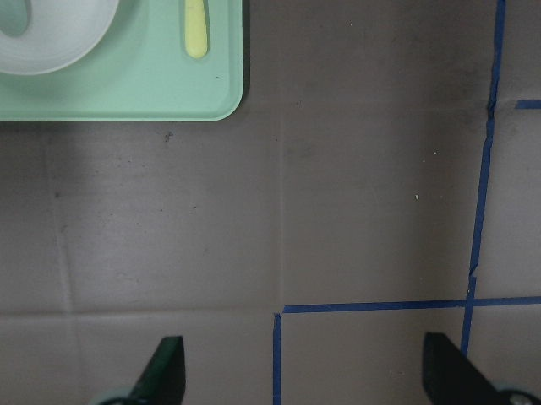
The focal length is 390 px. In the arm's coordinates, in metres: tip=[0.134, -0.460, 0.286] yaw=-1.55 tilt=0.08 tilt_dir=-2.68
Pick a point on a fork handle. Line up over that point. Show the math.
Fork handle: pixel (195, 29)
Spot straight below the gripper: (274, 211)
Error right in the image ≈ -0.078 m
Error up in the image ≈ 0.192 m
Image right, in the arm's axes = (cos(yaw), sin(yaw)) = (cos(-1.55), sin(-1.55)) = (0.021, -1.000)
Image up, in the arm's axes = (-sin(yaw), cos(yaw)) = (1.000, 0.021)
Move = error right * image right + error up * image up = -0.078 * (0.021, -1.000) + 0.192 * (1.000, 0.021) = (0.190, 0.082) m
Target = tip + move = (0.134, -0.460) + (0.190, 0.082) = (0.324, -0.378) m
Length of the move = sqrt(0.190^2 + 0.082^2) = 0.207 m
Lined up already (within 0.02 m)? 0.207 >= 0.02, so no
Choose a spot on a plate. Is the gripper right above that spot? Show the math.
Plate: pixel (60, 38)
Spot straight below the gripper: (274, 211)
Error right in the image ≈ -0.214 m
Error up in the image ≈ 0.185 m
Image right, in the arm's axes = (cos(yaw), sin(yaw)) = (cos(-1.55), sin(-1.55)) = (0.021, -1.000)
Image up, in the arm's axes = (-sin(yaw), cos(yaw)) = (1.000, 0.021)
Move = error right * image right + error up * image up = -0.214 * (0.021, -1.000) + 0.185 * (1.000, 0.021) = (0.181, 0.218) m
Target = tip + move = (0.134, -0.460) + (0.181, 0.218) = (0.315, -0.242) m
Length of the move = sqrt(0.181^2 + 0.218^2) = 0.283 m
Lined up (within 0.02 m)? 0.283 >= 0.02, so no
